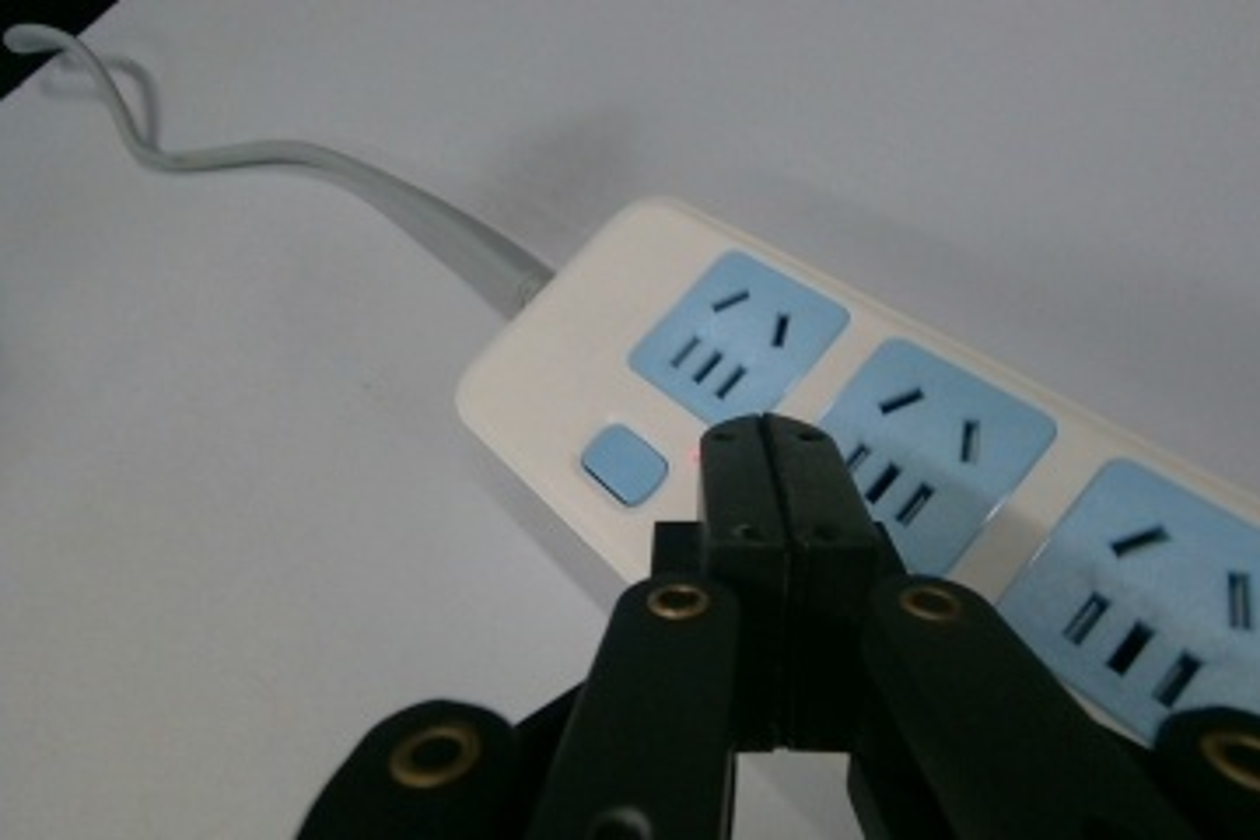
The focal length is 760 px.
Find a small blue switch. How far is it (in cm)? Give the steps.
Position in the image: (624, 467)
Edges: (602, 486), (646, 441)
Size in pixels = √((646 - 602)² + (486 - 441)²) = 63 px
Actual size ≈ 1.2 cm
Depth = focal length · actual size / size in pixels = 760 · 1.2 / 63 = 14.5 cm
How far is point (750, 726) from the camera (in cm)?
7.7
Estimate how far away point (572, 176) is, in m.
0.236
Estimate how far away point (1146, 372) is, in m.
0.150
